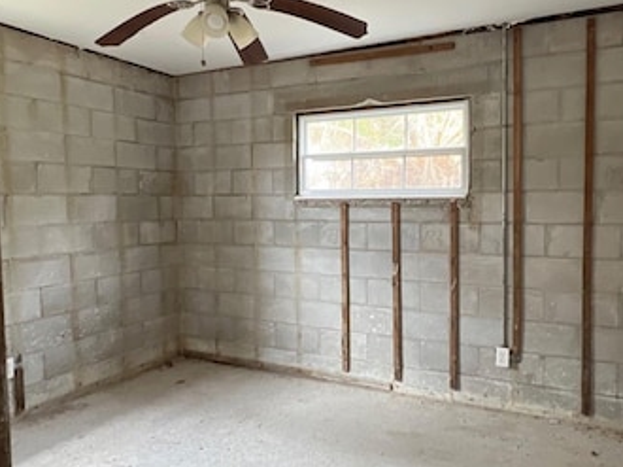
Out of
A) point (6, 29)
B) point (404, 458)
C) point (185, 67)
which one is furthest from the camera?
point (185, 67)

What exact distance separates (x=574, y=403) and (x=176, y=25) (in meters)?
3.19

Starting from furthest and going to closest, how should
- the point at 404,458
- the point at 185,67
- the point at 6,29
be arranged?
the point at 185,67
the point at 6,29
the point at 404,458

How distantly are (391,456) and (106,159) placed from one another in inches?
110

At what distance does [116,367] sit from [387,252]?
217cm

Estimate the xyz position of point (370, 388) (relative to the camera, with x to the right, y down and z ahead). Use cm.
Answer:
(43, 108, 377)

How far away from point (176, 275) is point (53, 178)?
1.31 metres

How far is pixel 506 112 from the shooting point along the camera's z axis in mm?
3172

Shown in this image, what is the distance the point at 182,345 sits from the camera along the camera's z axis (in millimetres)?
4650

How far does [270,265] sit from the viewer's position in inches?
164

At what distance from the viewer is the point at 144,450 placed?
117 inches

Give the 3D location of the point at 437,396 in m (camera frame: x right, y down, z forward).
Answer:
(0.83, 1.06, 3.52)

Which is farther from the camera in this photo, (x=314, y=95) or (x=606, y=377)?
(x=314, y=95)

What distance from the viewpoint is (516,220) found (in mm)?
3191

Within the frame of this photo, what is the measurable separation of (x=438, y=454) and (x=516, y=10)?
2.43 metres

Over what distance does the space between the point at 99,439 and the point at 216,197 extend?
1.95 meters

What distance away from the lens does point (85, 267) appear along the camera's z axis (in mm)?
3888

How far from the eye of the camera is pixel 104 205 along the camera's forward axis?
4.00 meters

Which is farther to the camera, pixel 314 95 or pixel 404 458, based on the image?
pixel 314 95

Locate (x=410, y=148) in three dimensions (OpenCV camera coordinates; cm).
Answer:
(67, -57, 355)

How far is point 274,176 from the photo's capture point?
4.07 m

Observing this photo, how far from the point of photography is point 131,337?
4227 millimetres
